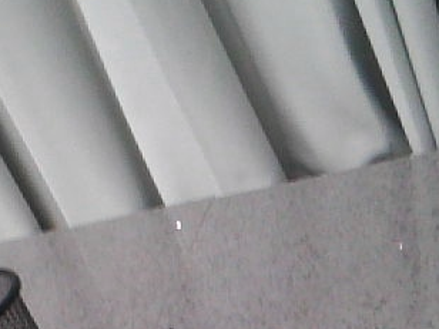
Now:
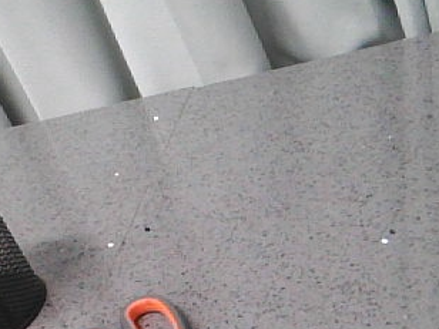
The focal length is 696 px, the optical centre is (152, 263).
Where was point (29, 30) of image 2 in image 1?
[62, 145]
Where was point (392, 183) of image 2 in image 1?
[405, 289]
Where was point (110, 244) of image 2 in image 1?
out of view
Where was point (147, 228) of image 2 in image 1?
out of view
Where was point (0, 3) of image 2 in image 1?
[36, 122]
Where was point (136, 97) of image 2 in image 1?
[159, 206]
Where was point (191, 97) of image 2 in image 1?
[212, 206]
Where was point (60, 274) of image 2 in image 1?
out of view
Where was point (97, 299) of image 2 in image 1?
out of view
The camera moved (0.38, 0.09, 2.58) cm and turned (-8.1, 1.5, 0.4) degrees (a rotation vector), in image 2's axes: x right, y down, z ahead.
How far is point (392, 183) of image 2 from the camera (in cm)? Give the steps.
In image 1: (405, 289)
Lens distortion: small
Without the rotation = (405, 289) rotated by (8.1, -1.5, -0.4) degrees = (386, 189)
Disparity in x = 386 - 392 = -6 px, too small to triangulate
Depth by eye ≈ 42.9 cm
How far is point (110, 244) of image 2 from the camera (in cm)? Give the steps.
In image 1: out of view, so can't triangulate
Depth by eye ≈ 49.4 cm
